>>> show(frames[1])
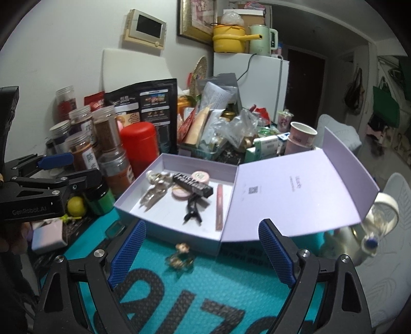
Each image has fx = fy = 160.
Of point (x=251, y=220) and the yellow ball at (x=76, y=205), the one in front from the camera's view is point (x=251, y=220).
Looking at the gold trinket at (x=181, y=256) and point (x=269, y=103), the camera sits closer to the gold trinket at (x=181, y=256).
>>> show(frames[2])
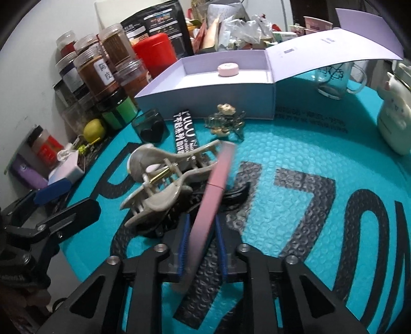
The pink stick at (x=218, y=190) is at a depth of 12.2 cm.
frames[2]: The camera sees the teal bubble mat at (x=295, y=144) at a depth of 16.5 cm.
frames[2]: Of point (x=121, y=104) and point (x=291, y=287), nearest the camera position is point (x=291, y=287).
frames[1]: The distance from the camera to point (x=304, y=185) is 24.3 cm.
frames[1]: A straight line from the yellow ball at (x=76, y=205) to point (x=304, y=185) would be 49.9 cm long.
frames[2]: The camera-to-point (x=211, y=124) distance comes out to 18.2 cm.
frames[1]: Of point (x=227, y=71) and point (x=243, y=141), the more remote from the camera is point (x=227, y=71).
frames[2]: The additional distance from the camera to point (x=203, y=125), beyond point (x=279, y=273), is 16.6 cm.
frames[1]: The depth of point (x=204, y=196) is 34.5 cm.
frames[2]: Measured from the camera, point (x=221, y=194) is 12.1 cm away.
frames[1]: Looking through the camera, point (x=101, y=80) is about 37.3 cm away.
